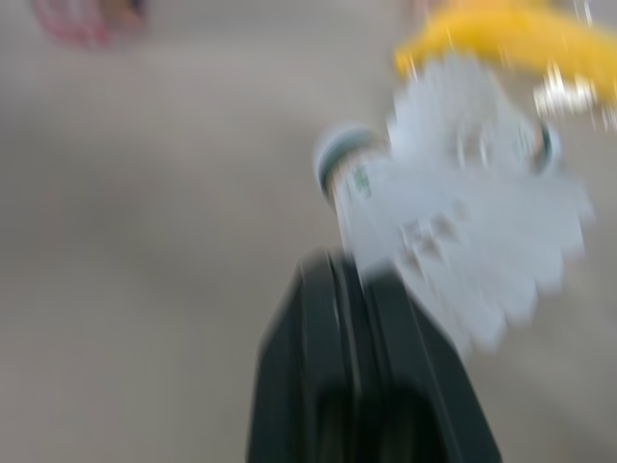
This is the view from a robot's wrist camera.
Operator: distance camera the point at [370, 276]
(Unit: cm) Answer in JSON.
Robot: {"result_cm": 7.5}
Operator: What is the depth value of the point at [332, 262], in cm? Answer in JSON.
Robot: {"result_cm": 8.1}
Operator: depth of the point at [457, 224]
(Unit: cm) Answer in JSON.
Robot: {"result_cm": 11.8}
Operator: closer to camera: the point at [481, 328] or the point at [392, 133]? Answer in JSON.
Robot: {"result": "point at [481, 328]"}
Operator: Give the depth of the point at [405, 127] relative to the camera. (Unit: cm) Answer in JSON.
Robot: {"result_cm": 16.1}
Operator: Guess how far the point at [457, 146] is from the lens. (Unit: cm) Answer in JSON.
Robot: {"result_cm": 15.3}
